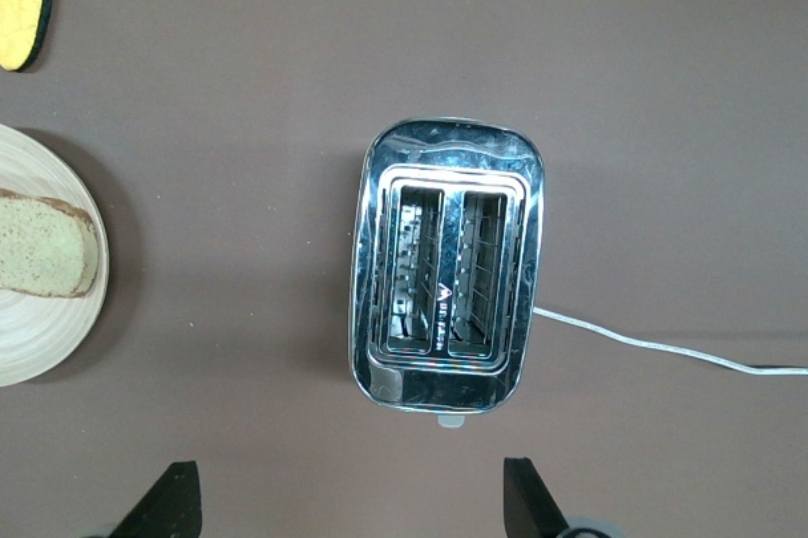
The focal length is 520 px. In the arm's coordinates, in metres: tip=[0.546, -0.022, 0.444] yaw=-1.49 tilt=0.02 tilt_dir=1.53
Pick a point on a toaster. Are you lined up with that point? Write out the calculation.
Toaster: pixel (448, 280)
Going straight down, the gripper lands at: (375, 315)
Offset right in the image: about 0.062 m
Offset up in the image: about 0.029 m
Image right, in the arm's axes = (cos(yaw), sin(yaw)) = (cos(-1.49), sin(-1.49)) = (0.081, -0.997)
Image up, in the arm's axes = (-sin(yaw), cos(yaw)) = (0.997, 0.081)
Move = offset right * image right + offset up * image up = 0.062 * (0.081, -0.997) + 0.029 * (0.997, 0.081) = (0.034, -0.059) m
Target = tip + move = (0.546, -0.022) + (0.034, -0.059) = (0.580, -0.081) m
Length of the move = sqrt(0.034^2 + (-0.059)^2) = 0.068 m
Lined up (within 0.02 m)? 0.068 >= 0.02, so no
